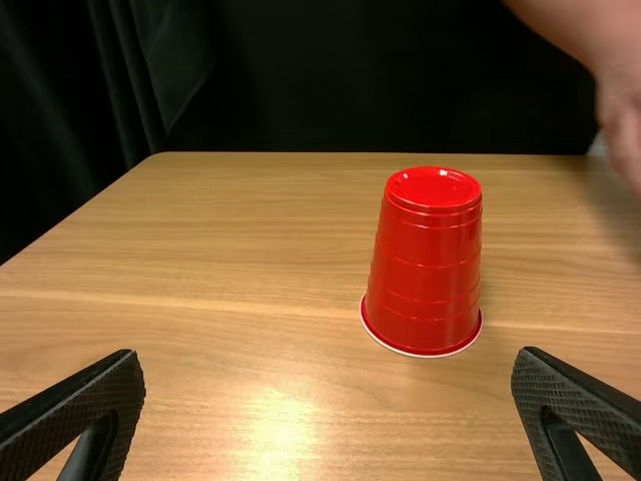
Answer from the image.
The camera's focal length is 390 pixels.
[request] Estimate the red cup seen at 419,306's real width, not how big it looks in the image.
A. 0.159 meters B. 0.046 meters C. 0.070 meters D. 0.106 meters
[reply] C.
